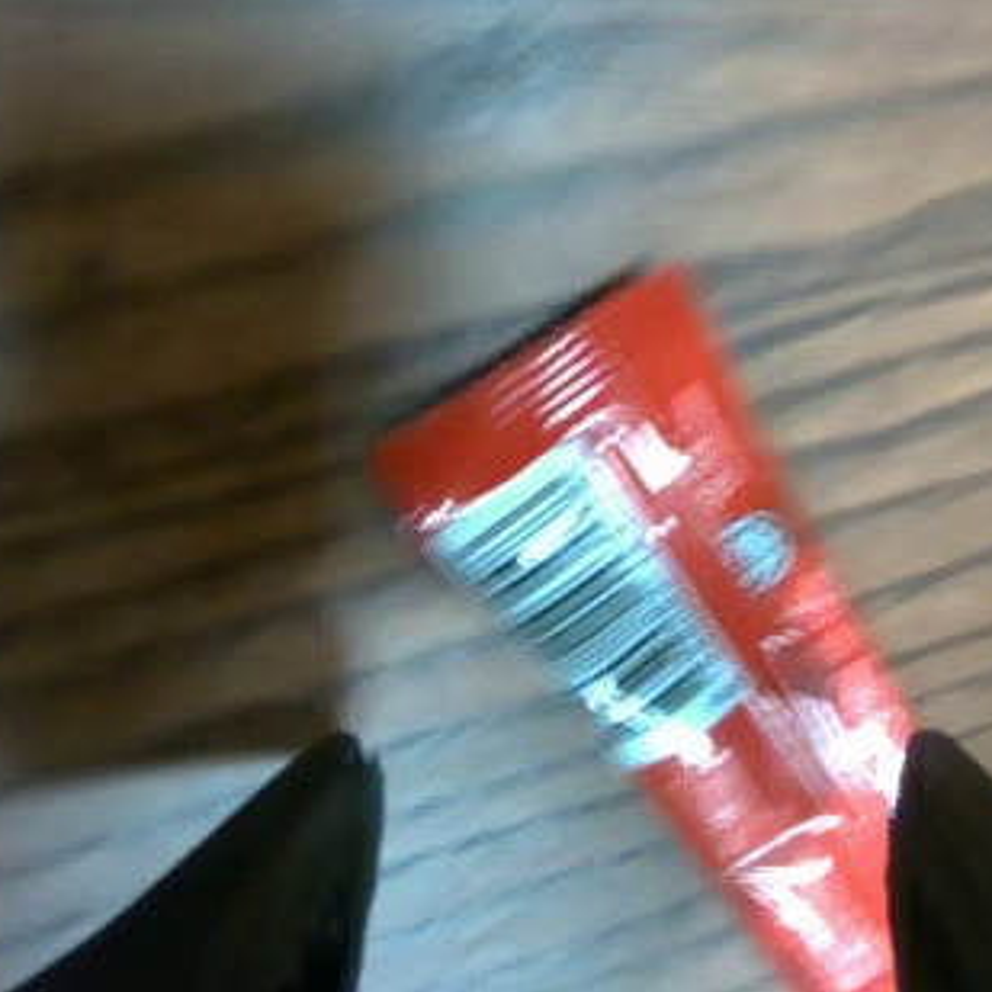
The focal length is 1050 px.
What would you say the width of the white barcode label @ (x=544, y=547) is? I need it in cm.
1.6 centimetres.
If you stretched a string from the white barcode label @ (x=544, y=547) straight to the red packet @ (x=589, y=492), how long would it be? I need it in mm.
7 millimetres.
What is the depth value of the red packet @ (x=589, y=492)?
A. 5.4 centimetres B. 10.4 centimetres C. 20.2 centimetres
B.
